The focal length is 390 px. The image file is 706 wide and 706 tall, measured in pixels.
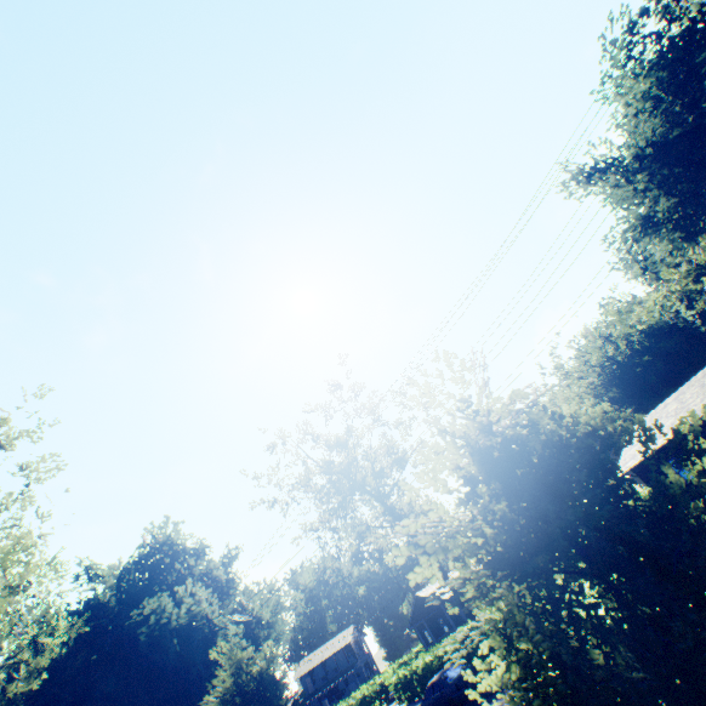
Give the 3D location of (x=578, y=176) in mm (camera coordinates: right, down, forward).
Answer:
(26294, -20524, 47441)

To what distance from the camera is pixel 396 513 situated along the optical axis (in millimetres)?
32917

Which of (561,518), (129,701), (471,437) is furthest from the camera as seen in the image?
(129,701)

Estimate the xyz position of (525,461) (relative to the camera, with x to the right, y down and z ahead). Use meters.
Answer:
(1.49, 0.95, 3.39)

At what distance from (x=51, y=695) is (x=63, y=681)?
1007 millimetres

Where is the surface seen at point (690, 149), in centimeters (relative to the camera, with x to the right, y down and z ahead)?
(3123, -1868, 3799)

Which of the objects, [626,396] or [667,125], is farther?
[626,396]

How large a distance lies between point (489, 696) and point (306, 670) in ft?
189

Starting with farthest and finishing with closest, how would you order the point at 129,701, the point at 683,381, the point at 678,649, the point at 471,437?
the point at 683,381
the point at 129,701
the point at 471,437
the point at 678,649

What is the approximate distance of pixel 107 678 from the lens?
28.6m

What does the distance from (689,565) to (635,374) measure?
55.5 meters

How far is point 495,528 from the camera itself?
3.22 meters

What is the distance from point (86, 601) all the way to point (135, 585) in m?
9.58

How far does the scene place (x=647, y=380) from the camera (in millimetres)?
48655

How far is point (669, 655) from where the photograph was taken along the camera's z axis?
2.66 m

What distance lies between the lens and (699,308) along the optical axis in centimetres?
5424

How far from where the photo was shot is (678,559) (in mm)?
2858

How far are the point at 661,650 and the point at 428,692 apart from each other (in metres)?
24.7

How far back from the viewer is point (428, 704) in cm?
2102

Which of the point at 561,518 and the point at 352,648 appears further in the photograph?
the point at 352,648

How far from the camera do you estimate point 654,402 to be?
166ft

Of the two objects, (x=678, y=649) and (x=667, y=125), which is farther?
(x=667, y=125)

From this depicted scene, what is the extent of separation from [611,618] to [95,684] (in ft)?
141
